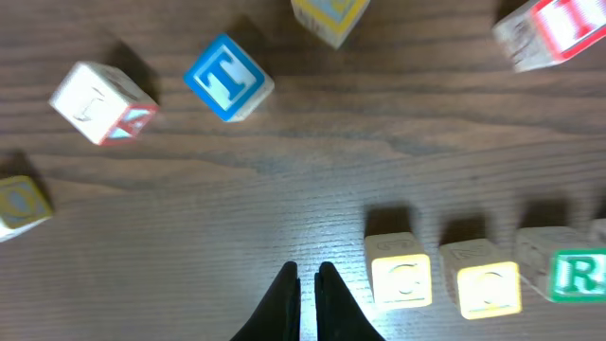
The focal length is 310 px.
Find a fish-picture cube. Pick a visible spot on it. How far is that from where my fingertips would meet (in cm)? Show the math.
Where the fingertips would meet: at (301, 279), depth: about 9.5 cm
Fish-picture cube: at (225, 79), depth: about 14.6 cm
Forward = object depth - fingertip depth = 14.6 - 9.5 = 5.1 cm
Right of the fingertips: about -3.7 cm
Down from the fingertips: about -7.8 cm
Straight-line distance = sqrt(forward^2 + right^2 + down^2) = sqrt(5.1^2 + (-3.7)^2 + (-7.8)^2) = 10.0 cm
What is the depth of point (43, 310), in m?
0.211
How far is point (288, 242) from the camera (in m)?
0.193
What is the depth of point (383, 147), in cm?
17.9
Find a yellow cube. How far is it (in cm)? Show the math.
Location: (399, 261)
Edges: (395, 233), (404, 307)
Span in the image = sqrt((404 - 395)^2 + (307 - 233)^2) = 75 px
Real span: about 4.1 cm
Depth = focal length * real span / span in the image = 310 * 4.1 / 75 = 16.9 cm
